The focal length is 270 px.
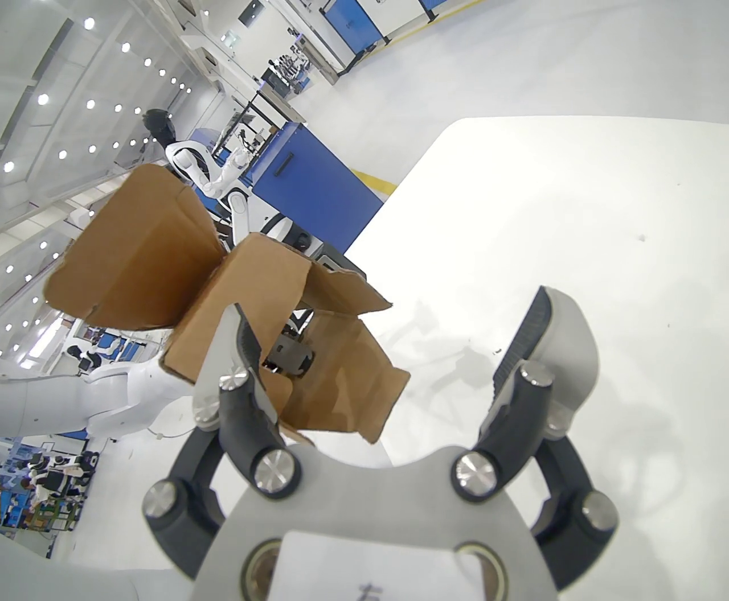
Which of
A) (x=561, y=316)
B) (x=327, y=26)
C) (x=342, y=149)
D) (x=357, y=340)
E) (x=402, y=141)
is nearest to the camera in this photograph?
(x=561, y=316)

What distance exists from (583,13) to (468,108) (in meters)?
0.90

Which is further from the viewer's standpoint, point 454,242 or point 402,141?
point 402,141

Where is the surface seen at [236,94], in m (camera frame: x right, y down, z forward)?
(-2.717, -3.892, 5.189)

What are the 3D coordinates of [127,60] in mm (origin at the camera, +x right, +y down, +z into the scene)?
(-4508, -4188, 4423)

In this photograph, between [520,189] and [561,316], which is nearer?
[561,316]

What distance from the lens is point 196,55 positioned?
194.31 inches

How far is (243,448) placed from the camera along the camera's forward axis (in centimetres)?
6.6

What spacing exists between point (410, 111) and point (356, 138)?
879mm

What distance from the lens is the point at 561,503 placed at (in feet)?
0.22

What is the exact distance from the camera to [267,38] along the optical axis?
4896 mm

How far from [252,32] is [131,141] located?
3.18m

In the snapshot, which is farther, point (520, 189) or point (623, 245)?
point (520, 189)

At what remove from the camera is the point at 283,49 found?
197.53 inches

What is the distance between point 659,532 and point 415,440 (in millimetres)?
243

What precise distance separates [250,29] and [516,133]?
6806 millimetres

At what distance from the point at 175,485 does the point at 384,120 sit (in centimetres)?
347.0

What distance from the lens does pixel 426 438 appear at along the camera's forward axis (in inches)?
14.16

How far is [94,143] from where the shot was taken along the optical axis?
4.74 m

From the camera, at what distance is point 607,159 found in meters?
0.38

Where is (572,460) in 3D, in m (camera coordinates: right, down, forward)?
(0.055, 0.047, 0.074)

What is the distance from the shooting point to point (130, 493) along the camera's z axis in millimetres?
2951

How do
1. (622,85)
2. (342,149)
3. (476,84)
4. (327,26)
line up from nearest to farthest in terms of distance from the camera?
(622,85) < (476,84) < (342,149) < (327,26)
